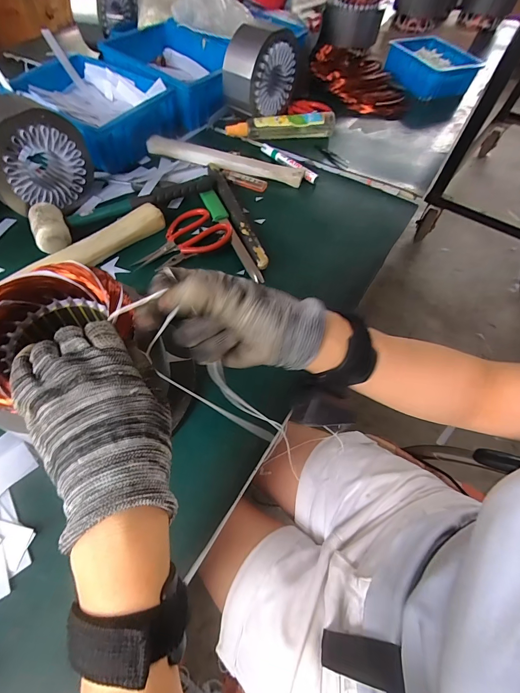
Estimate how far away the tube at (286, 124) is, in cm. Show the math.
Edge pixels: (224, 129), (335, 124)
True span across the view ≈ 22.1 cm
Span in the image = √((335 − 224)² + (129 − 124)²) = 111 px
Focal length ≈ 320 px
Distance = focal length × true span / span in the image = 320 × 22.1 / 111 = 63.7 cm
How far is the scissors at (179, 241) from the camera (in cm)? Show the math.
Edge pixels: (135, 265), (232, 234)
True span across the view ≈ 15.5 cm
Span in the image = √((232 − 135)² + (265 − 234)²) = 102 px
Distance = focal length × true span / span in the image = 320 × 15.5 / 102 = 48.6 cm
